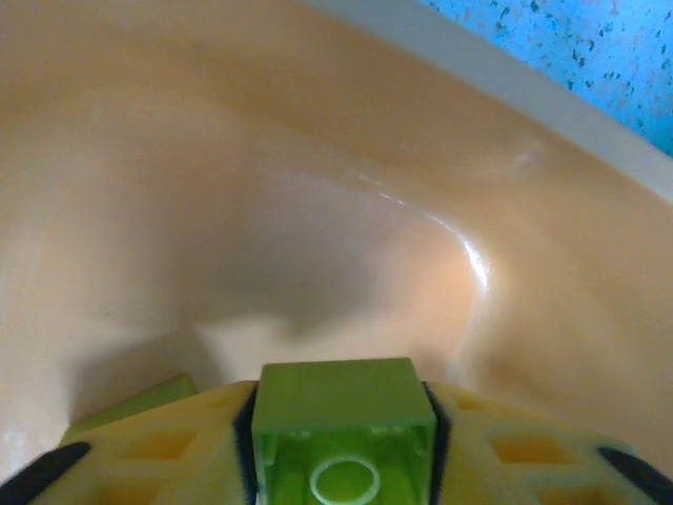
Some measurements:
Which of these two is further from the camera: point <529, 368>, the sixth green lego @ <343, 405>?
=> point <529, 368>
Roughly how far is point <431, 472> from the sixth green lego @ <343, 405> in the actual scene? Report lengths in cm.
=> 2.2
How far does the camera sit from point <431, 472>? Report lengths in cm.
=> 7.8
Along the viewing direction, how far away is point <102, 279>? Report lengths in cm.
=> 9.6
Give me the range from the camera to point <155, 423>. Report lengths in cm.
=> 7.0
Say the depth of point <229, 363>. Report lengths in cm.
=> 11.1
